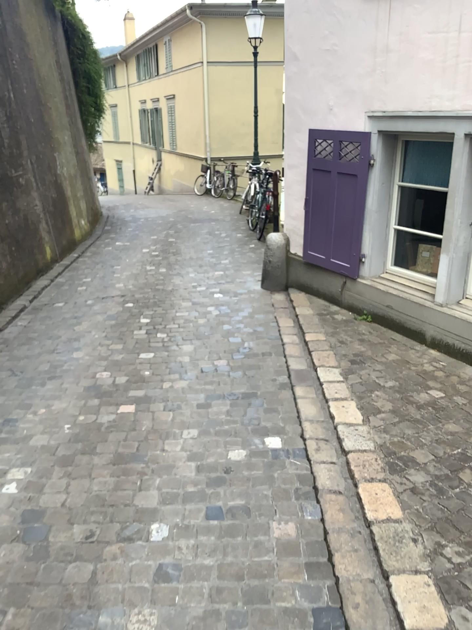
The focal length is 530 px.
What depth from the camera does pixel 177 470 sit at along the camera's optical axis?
246cm

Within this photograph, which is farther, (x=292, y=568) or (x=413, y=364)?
(x=413, y=364)

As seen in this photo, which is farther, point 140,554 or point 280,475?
point 280,475

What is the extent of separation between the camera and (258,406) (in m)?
3.05

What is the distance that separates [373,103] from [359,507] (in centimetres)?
287

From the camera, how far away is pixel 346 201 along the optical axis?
4.27m

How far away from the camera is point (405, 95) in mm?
3566

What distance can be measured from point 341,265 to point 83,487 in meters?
2.87

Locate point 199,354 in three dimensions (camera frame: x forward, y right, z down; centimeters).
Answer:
(380, -26, 33)

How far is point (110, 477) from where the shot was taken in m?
2.41

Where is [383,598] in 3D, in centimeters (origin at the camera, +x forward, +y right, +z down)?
(177, 50, 97)

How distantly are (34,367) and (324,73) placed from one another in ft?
10.5

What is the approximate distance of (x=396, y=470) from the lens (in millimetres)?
2375

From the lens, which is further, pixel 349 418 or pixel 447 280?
pixel 447 280

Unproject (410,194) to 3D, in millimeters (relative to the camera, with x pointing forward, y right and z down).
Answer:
(4059, 1351, -874)

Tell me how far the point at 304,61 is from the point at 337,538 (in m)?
3.90

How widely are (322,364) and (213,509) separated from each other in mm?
1533

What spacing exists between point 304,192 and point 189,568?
3.48 meters

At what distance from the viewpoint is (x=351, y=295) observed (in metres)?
4.43

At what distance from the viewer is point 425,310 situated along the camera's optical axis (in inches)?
149

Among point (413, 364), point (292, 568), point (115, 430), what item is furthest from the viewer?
point (413, 364)

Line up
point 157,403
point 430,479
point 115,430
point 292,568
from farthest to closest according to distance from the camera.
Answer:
point 157,403 → point 115,430 → point 430,479 → point 292,568

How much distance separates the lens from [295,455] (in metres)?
2.56
